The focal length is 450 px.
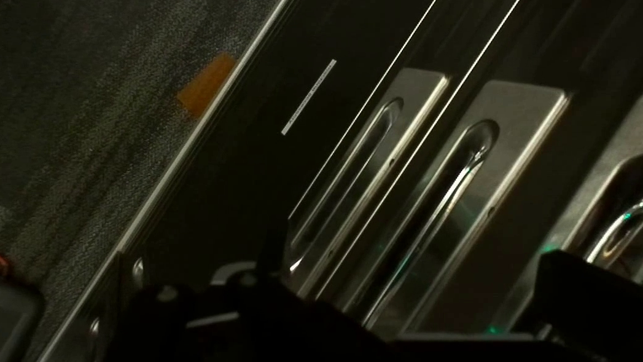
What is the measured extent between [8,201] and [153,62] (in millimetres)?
368

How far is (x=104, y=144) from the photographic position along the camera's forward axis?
870 millimetres

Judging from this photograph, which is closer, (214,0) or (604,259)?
(604,259)

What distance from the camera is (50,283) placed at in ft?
2.989

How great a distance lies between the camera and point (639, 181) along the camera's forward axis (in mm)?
149

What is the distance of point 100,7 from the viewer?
79.4 cm

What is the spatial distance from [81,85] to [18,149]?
0.523ft

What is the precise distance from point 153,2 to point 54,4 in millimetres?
158

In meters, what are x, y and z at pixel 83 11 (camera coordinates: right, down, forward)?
(-0.414, -0.295, 0.787)

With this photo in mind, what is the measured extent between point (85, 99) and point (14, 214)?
254 mm

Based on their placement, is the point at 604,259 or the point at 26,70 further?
the point at 26,70

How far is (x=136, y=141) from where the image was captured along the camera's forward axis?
89.1cm

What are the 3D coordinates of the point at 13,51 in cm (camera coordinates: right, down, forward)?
(-52.1, -22.0, 76.7)

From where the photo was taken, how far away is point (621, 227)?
0.148 meters

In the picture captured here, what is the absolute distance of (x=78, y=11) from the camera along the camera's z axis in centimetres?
78.3

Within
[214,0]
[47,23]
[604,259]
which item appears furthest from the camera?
[214,0]

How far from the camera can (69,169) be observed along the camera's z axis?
861 millimetres
